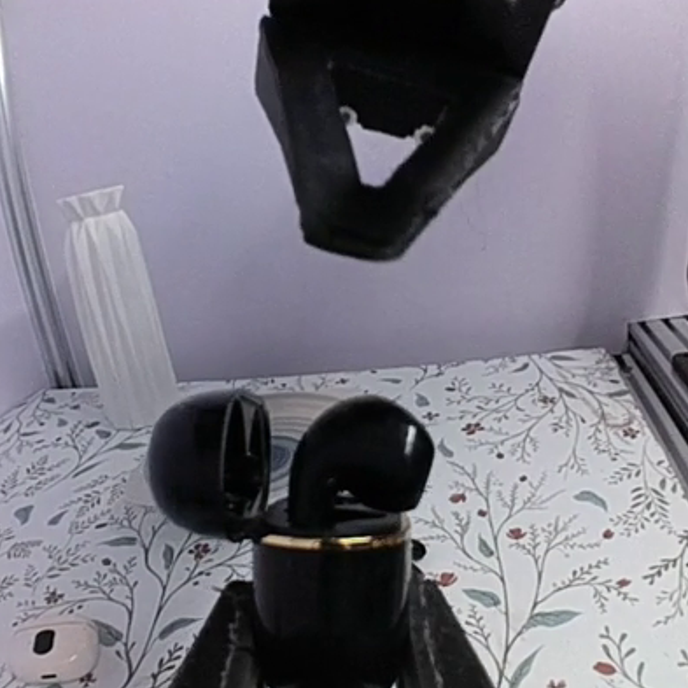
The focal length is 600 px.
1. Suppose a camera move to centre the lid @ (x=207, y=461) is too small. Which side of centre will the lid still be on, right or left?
left
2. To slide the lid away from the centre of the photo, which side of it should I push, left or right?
right
